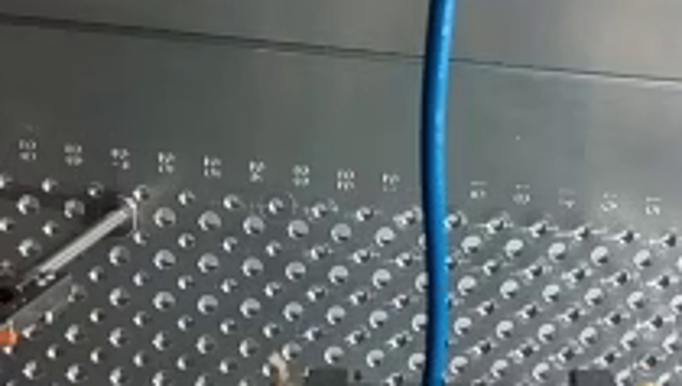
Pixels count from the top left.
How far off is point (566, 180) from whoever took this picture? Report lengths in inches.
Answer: roughly 17.0 in
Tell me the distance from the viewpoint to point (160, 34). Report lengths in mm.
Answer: roughly 441 mm
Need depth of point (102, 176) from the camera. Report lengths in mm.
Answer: roughly 453 mm
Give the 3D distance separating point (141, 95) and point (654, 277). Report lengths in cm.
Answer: roughly 24.4 cm
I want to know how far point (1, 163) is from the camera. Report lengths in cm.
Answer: roughly 45.6 cm
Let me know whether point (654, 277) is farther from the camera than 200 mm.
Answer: yes
